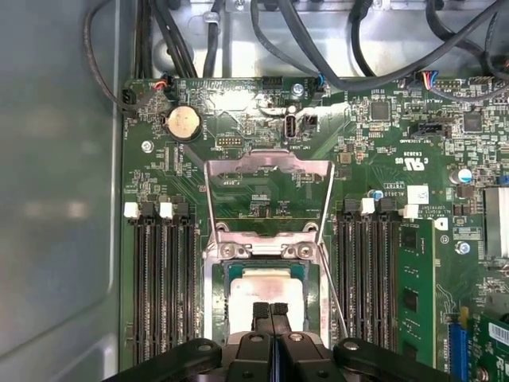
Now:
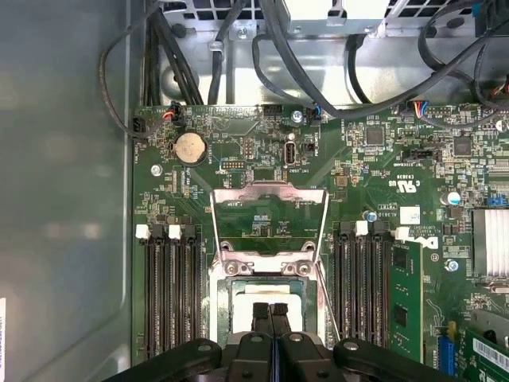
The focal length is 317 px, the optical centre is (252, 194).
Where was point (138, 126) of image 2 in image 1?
[128, 98]
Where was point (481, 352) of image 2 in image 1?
[498, 337]
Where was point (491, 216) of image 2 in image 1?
[505, 194]
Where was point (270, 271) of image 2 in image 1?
[270, 254]
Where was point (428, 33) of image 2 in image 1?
[435, 4]
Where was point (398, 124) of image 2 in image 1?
[404, 98]
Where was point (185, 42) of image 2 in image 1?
[179, 14]
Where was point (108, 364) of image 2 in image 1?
[93, 354]
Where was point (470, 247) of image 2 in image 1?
[482, 229]
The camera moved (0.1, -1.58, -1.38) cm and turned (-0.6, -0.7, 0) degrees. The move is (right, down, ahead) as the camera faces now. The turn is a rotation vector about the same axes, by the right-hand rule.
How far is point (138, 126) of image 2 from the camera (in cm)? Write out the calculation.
In image 1: (128, 98)
Lens distortion: small
Without the rotation = (128, 98) rotated by (0.6, 0.7, 0) degrees = (132, 95)
Parallax in y = 95 - 126 = -31 px
Pixels from centre = 95 - 194 = -99 px
Depth = (focal length * move down - pixels from centre * move ahead) / parallax = (317 * (-1.58) - (-99) * (-1.38)) / (-31) = (-500.86 - 136.62) / (-31) = -637.48 / (-31) = 20.6 cm
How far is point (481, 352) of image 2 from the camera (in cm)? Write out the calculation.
In image 1: (498, 337)
Lens distortion: small
Without the rotation = (498, 337) rotated by (0.6, 0.7, 0) degrees = (503, 334)
Parallax in x = 503 - 481 = 22 px
Pixels from centre = 503 - 252 = 251 px
Depth = (focal length * move right - pixels from centre * move ahead) / parallax = (317 * 0.1 - 251 * (-1.38)) / 22 = (31.7 - (-346.38)) / 22 = 378.08 / 22 = 17.2 cm
